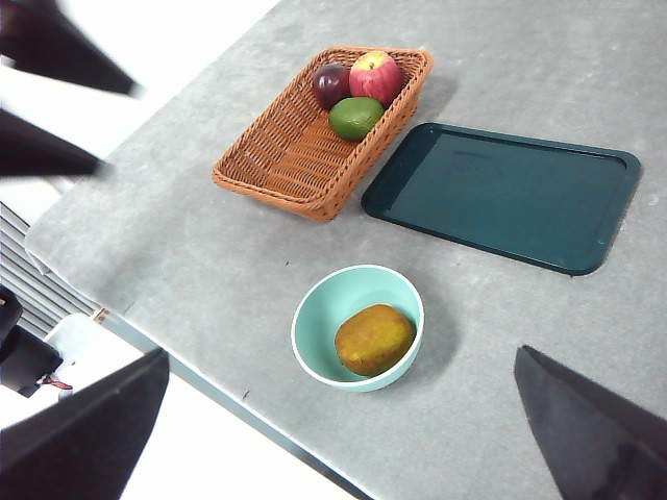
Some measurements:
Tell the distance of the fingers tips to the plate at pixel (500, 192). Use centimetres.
It measures 43.8 centimetres.
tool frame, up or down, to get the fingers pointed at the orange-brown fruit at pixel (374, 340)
The gripper should go down.
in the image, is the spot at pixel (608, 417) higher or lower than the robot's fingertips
The spot at pixel (608, 417) is lower in the image.
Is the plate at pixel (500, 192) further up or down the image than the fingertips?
In the image, the plate at pixel (500, 192) appears further up.
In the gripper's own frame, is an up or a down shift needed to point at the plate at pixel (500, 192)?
In the gripper frame, pointing straight at the plate at pixel (500, 192) requires the gripper to move down.
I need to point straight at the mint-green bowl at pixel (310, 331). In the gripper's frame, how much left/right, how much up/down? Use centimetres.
The gripper should go 3.0 centimetres to the left and 15.9 centimetres down.
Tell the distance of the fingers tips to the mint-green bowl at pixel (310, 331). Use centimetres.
It measures 32.1 centimetres.
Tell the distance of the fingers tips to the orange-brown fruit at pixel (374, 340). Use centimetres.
It measures 28.8 centimetres.
